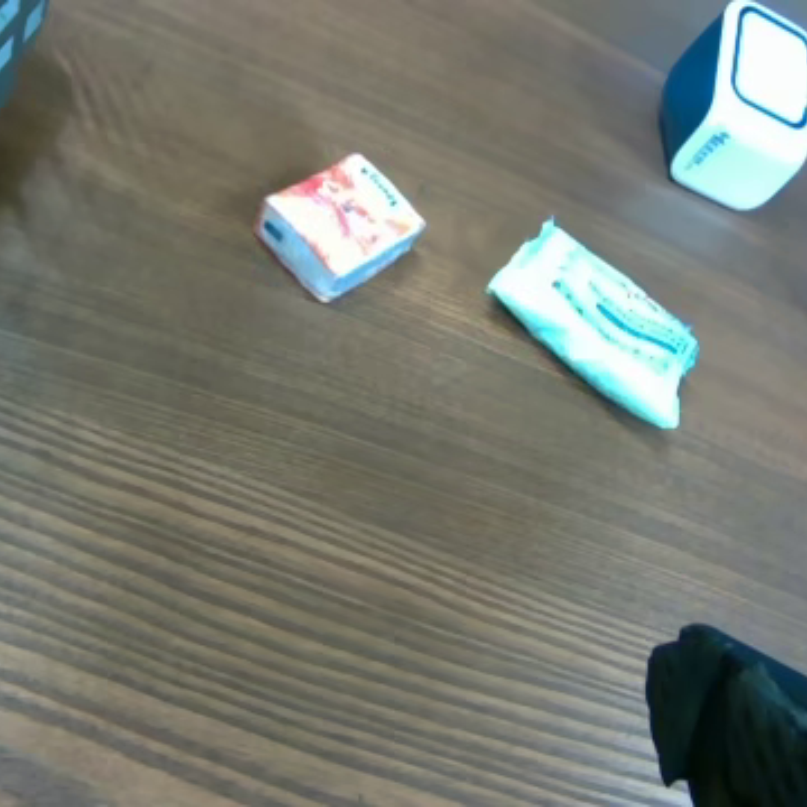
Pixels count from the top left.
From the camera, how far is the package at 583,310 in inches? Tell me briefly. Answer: About 15.2 inches.
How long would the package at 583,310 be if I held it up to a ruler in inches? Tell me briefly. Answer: Roughly 4.3 inches at its longest.
